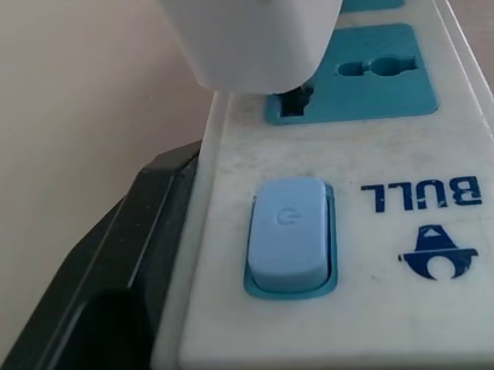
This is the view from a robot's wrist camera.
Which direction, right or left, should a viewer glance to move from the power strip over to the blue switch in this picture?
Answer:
left
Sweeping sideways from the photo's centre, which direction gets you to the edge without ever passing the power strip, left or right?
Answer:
left
